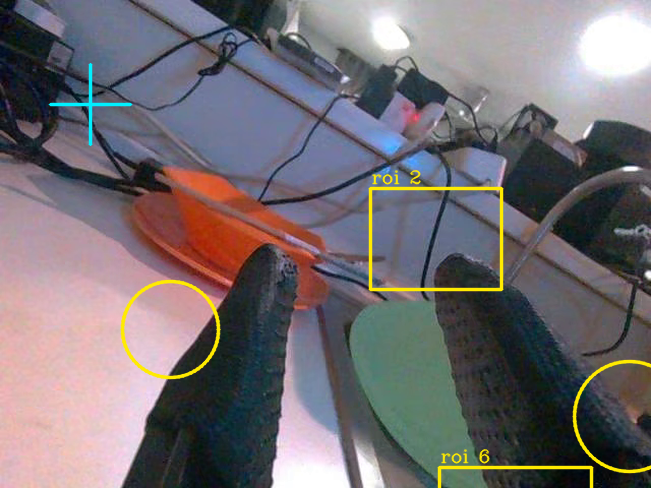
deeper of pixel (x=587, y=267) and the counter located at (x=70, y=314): pixel (x=587, y=267)
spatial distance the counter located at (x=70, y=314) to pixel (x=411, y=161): 49 centimetres
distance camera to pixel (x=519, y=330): 7 centimetres
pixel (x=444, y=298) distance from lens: 10 centimetres
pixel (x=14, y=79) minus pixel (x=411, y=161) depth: -15 centimetres
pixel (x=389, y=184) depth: 62 centimetres
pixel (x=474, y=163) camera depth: 59 centimetres
